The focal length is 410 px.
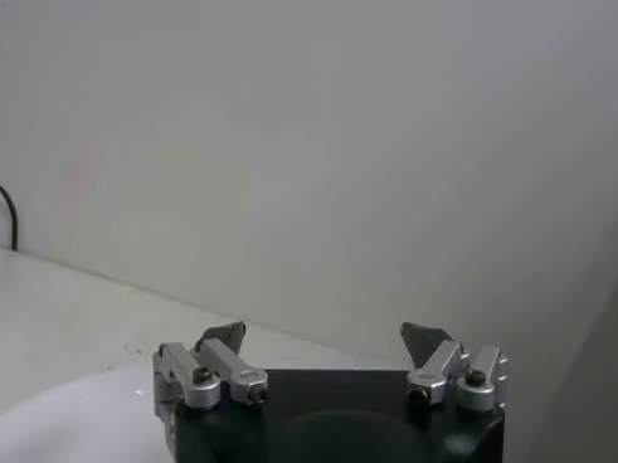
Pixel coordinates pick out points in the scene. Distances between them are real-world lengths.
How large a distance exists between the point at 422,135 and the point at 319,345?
1.048ft

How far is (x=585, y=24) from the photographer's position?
0.493 metres

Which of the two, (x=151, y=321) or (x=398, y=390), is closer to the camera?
(x=398, y=390)

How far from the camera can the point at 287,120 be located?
1.768 feet

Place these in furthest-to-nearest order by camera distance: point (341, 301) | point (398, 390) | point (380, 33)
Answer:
point (341, 301)
point (380, 33)
point (398, 390)

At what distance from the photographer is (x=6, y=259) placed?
0.557 metres

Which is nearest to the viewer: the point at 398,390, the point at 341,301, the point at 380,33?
the point at 398,390

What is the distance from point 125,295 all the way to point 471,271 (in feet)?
1.558

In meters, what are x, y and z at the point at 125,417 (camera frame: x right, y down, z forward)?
(-0.156, 0.158, 0.346)

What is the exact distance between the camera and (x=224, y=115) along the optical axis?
54.7 centimetres

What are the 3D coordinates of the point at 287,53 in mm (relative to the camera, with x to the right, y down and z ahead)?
(-27, -226, 524)

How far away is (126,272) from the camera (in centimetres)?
58.9

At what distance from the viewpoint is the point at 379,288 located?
1.878 feet

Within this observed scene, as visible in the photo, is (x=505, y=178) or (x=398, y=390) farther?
(x=505, y=178)

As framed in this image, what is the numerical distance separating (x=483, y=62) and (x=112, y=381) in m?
0.539

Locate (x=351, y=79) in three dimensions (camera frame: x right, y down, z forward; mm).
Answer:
(54, -192, 523)

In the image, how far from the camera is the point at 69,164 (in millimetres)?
572

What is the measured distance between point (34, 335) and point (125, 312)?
0.359 feet

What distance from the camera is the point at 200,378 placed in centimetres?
14.3

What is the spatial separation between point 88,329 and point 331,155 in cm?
36.0

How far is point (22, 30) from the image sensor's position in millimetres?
549

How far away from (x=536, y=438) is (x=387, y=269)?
35.0 cm

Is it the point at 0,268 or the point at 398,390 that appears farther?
the point at 0,268
